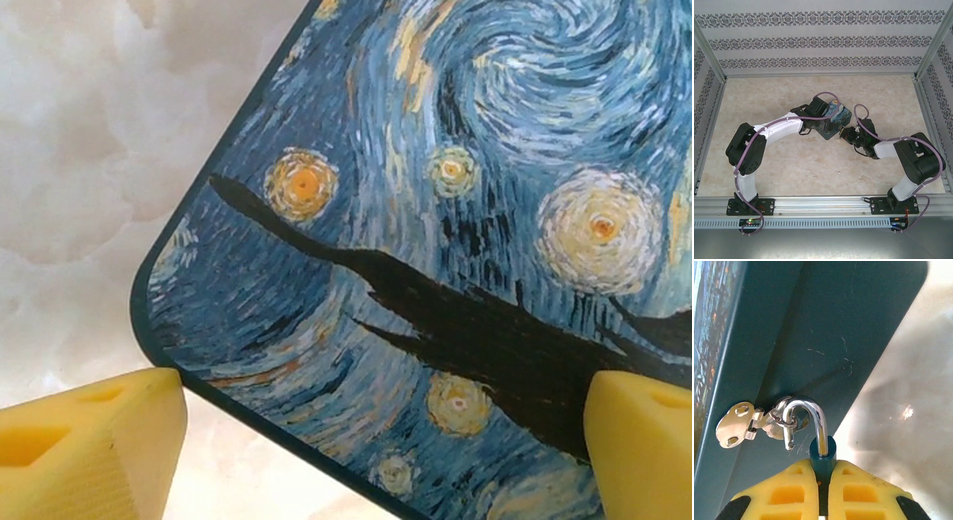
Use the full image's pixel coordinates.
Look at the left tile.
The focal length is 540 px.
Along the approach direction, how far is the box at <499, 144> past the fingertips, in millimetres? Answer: Around 32 millimetres
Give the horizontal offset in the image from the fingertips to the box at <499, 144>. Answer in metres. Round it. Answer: 0.02 metres to the right
